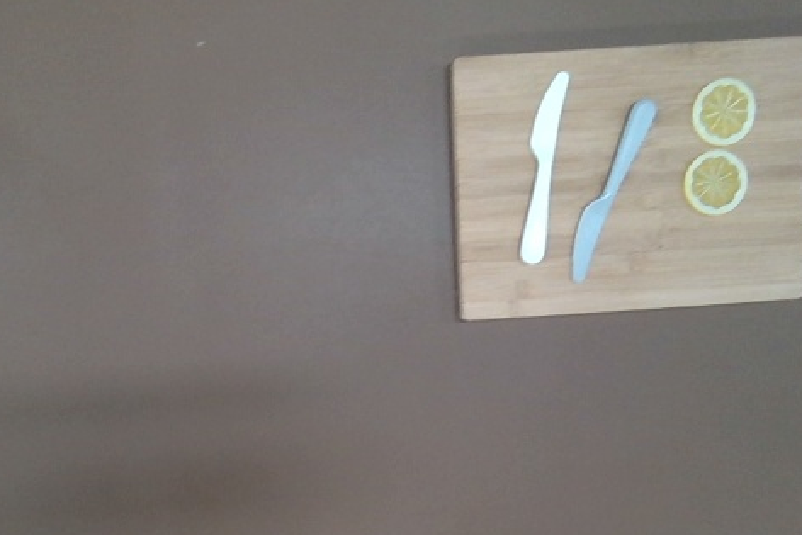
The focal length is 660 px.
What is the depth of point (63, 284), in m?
0.62
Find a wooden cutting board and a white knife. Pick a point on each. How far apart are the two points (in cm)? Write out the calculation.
Wooden cutting board: pixel (663, 255), depth ≈ 61.3 cm
White knife: pixel (546, 128), depth ≈ 59.5 cm
Gap across the image ≈ 16.2 cm
Depth gap = 61.3 - 59.5 = 1.8 cm
Total distance = √(gap across the image² + depth gap²) = √(16.2² + 1.8²) = 16.3 cm
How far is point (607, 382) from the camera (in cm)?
64.0
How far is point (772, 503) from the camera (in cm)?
65.8
